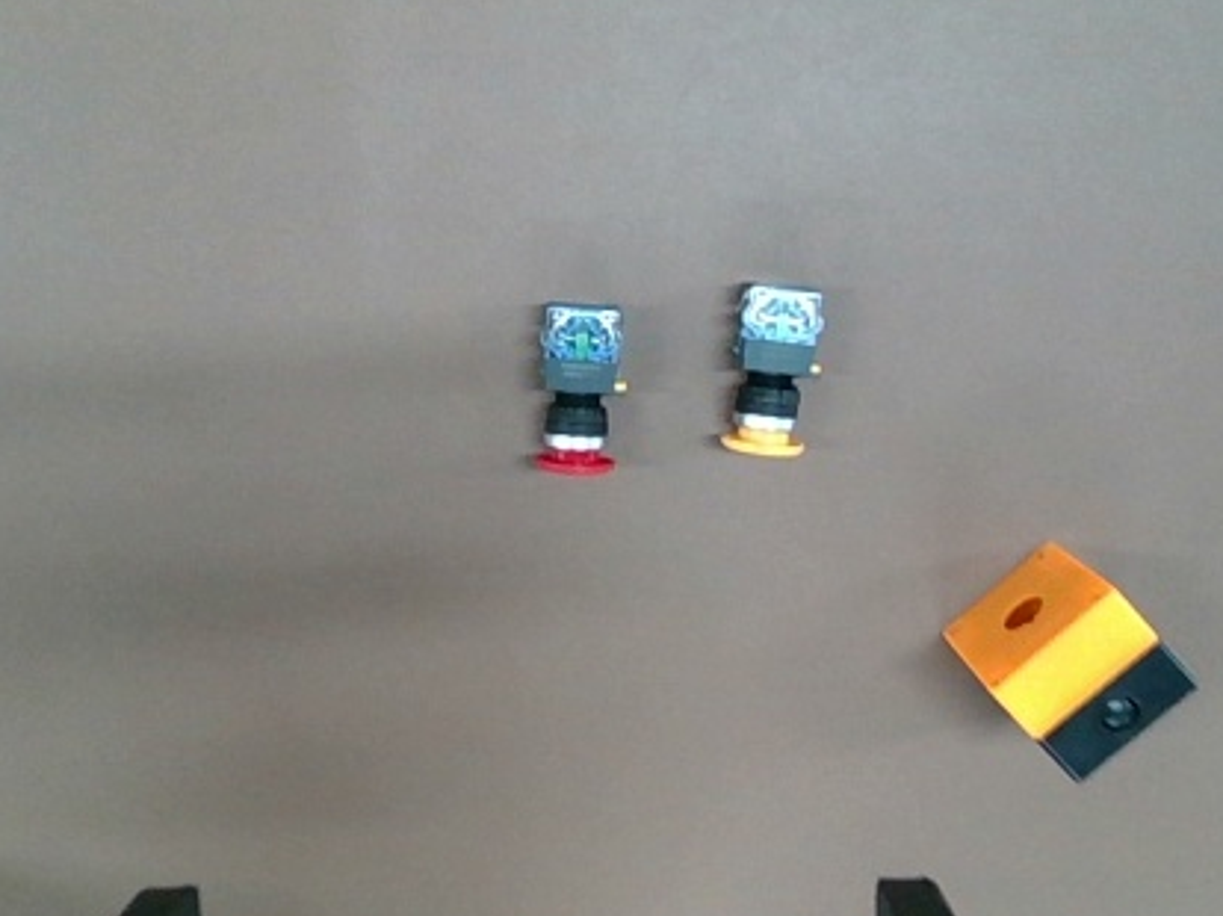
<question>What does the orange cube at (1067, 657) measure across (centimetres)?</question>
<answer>9.1</answer>
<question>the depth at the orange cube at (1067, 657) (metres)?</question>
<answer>0.505</answer>
